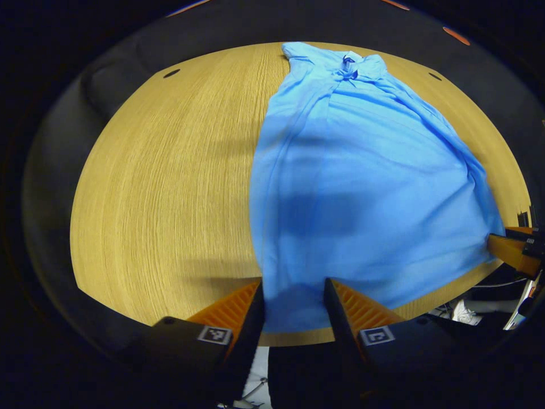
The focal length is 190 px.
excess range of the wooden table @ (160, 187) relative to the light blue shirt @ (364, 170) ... 2.6 cm
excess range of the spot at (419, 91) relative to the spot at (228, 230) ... 4.7 cm
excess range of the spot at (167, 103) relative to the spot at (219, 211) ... 9.1 cm
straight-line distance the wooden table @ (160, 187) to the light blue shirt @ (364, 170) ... 21.7 cm
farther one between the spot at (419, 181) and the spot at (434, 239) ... The spot at (419, 181)
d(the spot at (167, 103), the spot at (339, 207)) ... 36.1 cm
